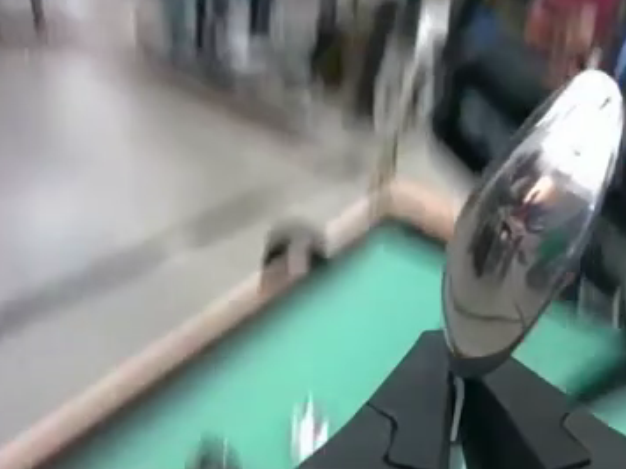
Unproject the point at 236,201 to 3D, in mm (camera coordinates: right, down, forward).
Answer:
(-334, -149, 2682)

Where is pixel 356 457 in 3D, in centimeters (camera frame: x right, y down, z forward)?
(0.5, 2.4, 6.0)

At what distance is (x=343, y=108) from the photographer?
4.19 meters

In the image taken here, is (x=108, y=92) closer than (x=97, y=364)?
No

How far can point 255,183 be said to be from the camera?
2877mm

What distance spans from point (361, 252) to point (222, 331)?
9.83 inches

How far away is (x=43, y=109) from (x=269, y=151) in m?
1.15

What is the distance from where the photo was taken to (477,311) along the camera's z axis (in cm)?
7.0

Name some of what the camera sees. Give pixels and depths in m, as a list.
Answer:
- spoon (533, 215): 0.063 m

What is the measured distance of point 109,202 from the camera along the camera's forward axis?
8.091ft

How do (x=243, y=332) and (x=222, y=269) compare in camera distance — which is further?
(x=222, y=269)

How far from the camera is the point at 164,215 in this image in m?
2.46

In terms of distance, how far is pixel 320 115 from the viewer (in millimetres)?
4008

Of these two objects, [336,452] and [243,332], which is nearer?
[336,452]

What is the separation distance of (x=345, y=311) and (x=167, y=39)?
4236mm

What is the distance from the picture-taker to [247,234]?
2.43 m

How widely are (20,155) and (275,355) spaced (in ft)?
8.29

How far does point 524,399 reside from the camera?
0.235ft
